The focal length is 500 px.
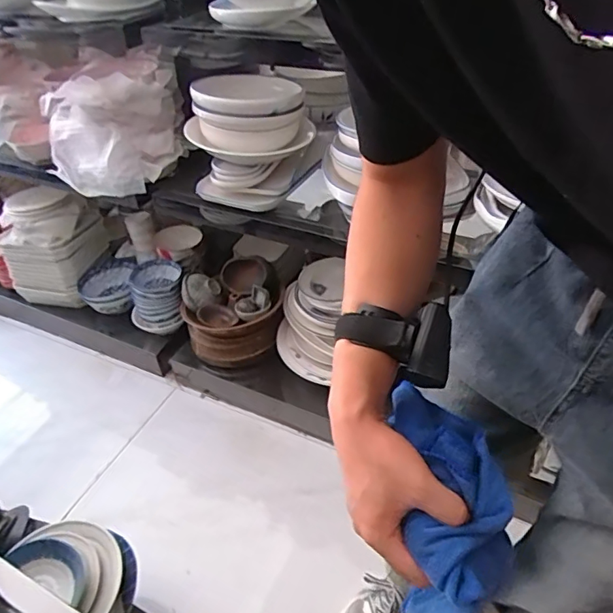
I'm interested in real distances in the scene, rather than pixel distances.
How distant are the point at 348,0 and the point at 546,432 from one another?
1.521 ft

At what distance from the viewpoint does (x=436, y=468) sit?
1.294ft

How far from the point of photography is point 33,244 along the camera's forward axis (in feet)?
5.17

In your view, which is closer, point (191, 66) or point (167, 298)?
point (191, 66)

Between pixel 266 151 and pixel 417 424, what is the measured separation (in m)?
0.88

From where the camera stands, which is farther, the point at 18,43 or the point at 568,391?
the point at 18,43

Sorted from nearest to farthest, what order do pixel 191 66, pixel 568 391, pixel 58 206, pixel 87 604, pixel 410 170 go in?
pixel 410 170 < pixel 568 391 < pixel 87 604 < pixel 191 66 < pixel 58 206

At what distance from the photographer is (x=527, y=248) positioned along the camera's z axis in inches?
21.58

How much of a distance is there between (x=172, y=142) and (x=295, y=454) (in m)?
0.88

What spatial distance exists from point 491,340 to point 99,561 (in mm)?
843

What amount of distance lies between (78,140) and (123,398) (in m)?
0.78

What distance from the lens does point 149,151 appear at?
118.2 centimetres

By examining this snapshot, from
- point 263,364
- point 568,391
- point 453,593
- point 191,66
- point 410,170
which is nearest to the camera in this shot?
point 453,593

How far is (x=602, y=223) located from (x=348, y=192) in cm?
77.7

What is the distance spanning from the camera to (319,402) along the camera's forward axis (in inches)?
60.08

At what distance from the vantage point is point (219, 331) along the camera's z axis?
1.42 m

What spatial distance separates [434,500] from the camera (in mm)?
366

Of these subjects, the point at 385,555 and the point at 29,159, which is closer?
the point at 385,555

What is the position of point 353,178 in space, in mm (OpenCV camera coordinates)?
(101, -275, 1070)

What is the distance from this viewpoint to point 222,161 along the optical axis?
114.0cm

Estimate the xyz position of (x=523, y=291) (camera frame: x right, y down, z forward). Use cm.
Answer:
(23.3, -1.7, 53.9)

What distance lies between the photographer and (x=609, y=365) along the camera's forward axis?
469 millimetres

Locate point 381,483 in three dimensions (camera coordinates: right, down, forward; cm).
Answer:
(5.7, 13.3, 37.6)
